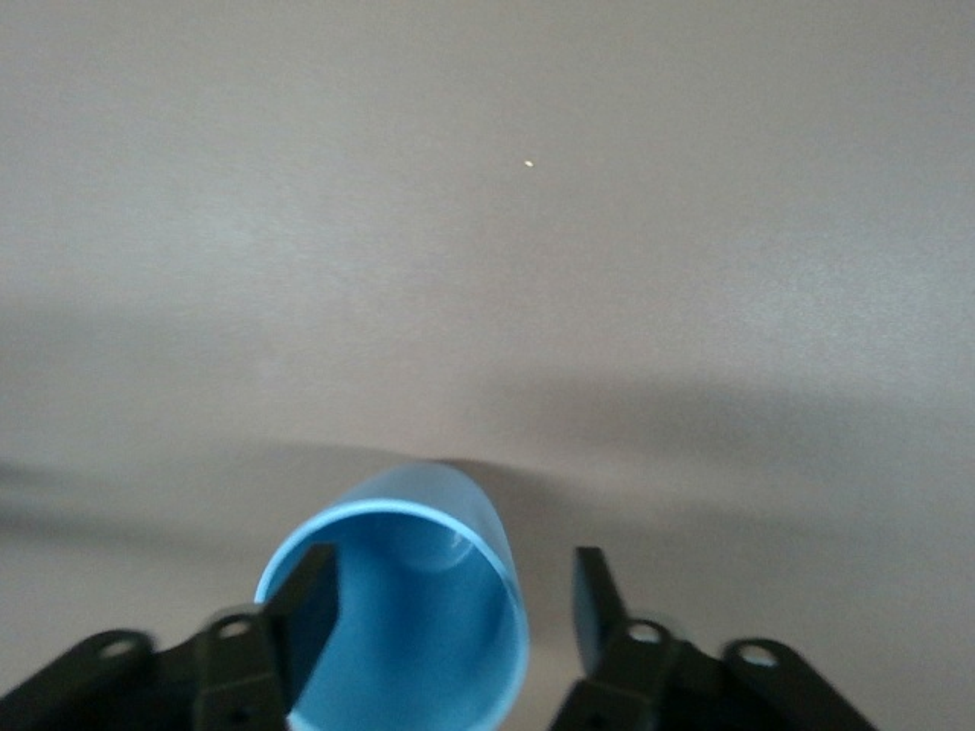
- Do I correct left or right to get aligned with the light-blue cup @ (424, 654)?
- Left.
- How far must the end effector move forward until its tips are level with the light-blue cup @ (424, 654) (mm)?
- 52mm.
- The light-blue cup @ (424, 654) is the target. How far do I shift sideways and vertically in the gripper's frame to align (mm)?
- 15mm to the left and 48mm down.
